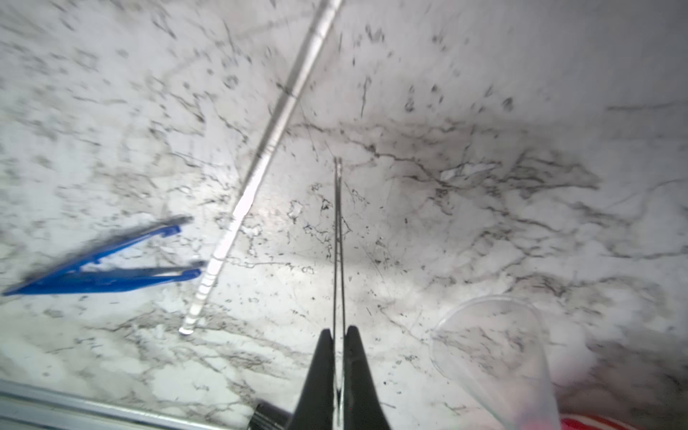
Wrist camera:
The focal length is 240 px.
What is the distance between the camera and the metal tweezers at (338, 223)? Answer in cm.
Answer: Approximately 11.4 cm
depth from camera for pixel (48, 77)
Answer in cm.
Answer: Approximately 9.7 cm
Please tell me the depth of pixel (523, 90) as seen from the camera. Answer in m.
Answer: Approximately 0.092 m
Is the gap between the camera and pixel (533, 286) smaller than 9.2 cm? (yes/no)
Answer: No
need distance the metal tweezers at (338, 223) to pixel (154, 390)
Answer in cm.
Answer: Approximately 17.0 cm
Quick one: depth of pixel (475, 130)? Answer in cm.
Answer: Approximately 9.8 cm
